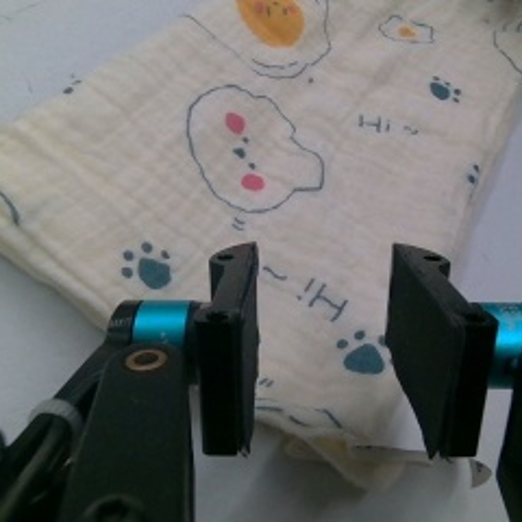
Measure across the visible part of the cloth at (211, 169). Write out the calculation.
Actual size ~ 15.3 cm
Endpoints: (23, 114), (459, 243)
Size in the image = sqrt((459 - 23)**2 + (243 - 114)**2) = 455 px
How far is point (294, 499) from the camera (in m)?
0.12
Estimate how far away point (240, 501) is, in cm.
11.5
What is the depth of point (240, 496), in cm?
11.5
